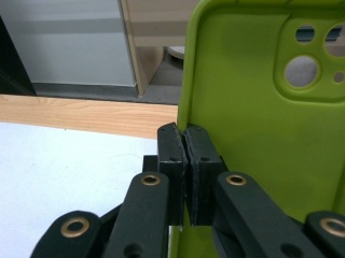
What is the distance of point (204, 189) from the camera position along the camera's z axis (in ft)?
0.246

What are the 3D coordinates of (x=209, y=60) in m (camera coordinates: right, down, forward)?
(0.016, -0.029, 0.100)

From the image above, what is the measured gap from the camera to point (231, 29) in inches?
3.82

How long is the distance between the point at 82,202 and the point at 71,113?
0.187 m

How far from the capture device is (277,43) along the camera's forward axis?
0.097 meters

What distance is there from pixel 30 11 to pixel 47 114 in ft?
4.236

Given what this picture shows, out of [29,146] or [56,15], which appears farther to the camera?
[56,15]

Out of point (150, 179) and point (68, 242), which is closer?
point (68, 242)

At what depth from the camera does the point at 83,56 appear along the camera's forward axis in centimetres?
140.6

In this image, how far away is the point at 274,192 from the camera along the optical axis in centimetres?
11.5

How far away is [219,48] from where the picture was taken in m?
0.099

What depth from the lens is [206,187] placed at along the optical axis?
7.5 centimetres

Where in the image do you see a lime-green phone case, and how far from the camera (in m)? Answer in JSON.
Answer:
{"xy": [267, 134], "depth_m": 0.107}

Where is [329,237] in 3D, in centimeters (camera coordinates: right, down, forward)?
(3.5, 2.4, 5.3)

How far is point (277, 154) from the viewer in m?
0.110

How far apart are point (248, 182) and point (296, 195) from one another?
0.204 ft

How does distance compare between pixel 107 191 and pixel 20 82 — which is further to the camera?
pixel 20 82

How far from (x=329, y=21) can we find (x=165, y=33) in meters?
1.251
